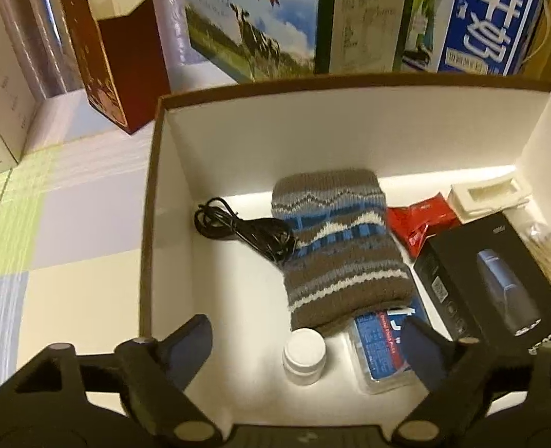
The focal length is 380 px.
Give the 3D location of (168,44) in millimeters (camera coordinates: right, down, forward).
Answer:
(-382, -622, 1195)

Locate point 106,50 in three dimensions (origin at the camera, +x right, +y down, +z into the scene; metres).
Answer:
(-0.164, -0.163, 0.311)

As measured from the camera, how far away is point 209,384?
24.5 centimetres

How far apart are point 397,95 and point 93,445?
285mm

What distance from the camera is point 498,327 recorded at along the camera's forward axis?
21.5 cm

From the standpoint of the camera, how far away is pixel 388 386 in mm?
229

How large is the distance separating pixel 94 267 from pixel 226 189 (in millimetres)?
137

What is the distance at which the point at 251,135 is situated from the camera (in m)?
0.286

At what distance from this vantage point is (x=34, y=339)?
26.8 cm

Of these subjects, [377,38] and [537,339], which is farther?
[377,38]

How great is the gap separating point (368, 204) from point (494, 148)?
158 mm

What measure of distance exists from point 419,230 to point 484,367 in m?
0.219

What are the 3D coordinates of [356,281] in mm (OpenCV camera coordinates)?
(51, 36, 237)

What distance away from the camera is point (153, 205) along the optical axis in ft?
0.664

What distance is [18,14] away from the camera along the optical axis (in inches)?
35.31

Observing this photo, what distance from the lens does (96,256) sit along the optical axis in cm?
31.4

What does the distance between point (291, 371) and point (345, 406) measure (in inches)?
1.98

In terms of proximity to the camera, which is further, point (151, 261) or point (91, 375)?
point (151, 261)

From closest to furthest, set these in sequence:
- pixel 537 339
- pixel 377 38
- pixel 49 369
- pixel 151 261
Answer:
pixel 49 369 < pixel 151 261 < pixel 537 339 < pixel 377 38

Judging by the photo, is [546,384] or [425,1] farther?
[425,1]

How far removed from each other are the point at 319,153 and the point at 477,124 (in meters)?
0.147

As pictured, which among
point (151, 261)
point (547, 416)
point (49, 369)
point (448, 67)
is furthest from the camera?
point (448, 67)

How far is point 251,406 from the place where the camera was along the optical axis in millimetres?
239
